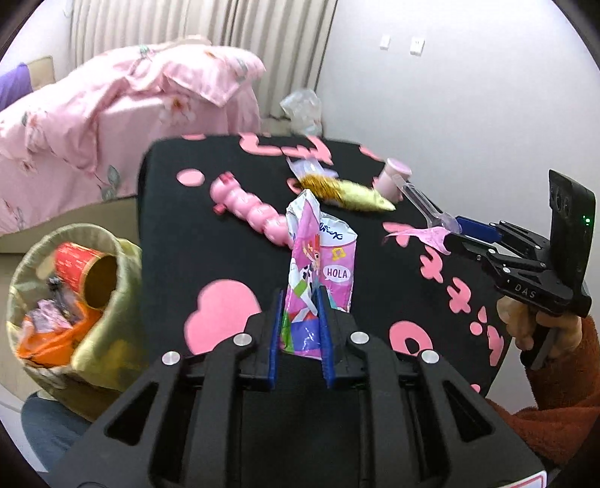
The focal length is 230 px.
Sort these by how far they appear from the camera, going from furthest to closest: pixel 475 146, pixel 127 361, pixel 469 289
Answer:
pixel 475 146
pixel 469 289
pixel 127 361

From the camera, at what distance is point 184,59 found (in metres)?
0.35

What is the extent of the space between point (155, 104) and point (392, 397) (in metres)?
0.61

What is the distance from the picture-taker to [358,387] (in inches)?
2.55

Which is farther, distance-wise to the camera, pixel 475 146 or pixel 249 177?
pixel 475 146

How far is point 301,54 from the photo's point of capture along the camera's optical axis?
1.69 meters

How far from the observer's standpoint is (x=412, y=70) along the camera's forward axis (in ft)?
2.54

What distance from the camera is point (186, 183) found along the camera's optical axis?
28.8 centimetres

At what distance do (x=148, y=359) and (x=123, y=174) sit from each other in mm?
567

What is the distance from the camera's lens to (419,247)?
31.7cm

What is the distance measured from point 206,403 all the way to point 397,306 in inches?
8.77

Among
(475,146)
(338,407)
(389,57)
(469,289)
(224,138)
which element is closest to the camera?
(338,407)

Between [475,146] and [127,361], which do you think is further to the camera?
[475,146]

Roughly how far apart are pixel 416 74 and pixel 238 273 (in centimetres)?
114.6

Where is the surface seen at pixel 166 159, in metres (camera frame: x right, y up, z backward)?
(-0.222, 0.140, -0.323)

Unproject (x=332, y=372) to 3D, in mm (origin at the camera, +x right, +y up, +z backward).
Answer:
(11, -41, -65)

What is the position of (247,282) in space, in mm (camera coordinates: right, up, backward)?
(-48, -35, -206)

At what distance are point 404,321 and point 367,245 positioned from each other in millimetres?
110

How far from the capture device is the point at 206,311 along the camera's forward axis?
17.4 centimetres

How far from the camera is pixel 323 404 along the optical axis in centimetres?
14.2

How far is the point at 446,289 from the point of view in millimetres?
267

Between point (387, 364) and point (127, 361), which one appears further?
point (127, 361)
